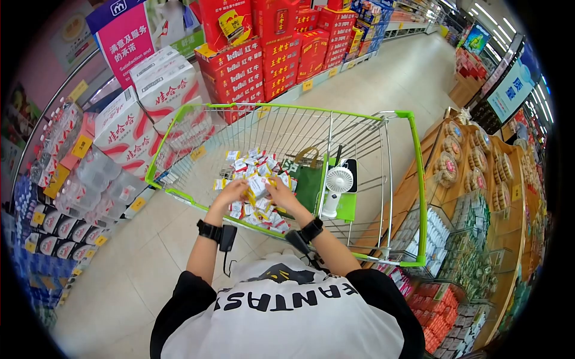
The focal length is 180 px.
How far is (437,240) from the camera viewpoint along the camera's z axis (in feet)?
1.908

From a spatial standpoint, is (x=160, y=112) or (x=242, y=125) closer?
(x=160, y=112)

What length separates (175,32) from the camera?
1.406m

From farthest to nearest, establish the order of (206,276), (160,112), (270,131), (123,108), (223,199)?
(270,131), (160,112), (123,108), (223,199), (206,276)

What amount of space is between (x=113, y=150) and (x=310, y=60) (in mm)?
1751

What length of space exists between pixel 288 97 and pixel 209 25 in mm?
1092

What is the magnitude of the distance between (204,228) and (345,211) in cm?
49.5

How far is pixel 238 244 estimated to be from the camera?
1.172 m

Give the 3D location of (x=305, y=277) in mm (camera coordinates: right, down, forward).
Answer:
(57, 222, 335)

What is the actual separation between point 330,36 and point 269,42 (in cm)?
78.7

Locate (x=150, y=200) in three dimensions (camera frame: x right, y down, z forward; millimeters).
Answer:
(-1094, 253, 1284)

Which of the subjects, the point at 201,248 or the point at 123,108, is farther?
the point at 123,108

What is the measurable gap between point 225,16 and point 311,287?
1194mm

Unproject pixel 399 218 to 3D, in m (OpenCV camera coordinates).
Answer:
(0.689, 0.270, 0.860)

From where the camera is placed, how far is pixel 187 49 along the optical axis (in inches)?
68.09

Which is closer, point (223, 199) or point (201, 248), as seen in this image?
point (201, 248)

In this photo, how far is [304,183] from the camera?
37.64 inches

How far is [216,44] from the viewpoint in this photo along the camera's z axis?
85.9 centimetres

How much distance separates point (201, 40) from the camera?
5.721ft

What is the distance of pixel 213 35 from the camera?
2.617ft

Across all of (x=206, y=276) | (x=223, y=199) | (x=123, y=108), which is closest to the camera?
(x=206, y=276)

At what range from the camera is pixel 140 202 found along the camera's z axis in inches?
48.00

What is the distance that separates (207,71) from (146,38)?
128.4 cm
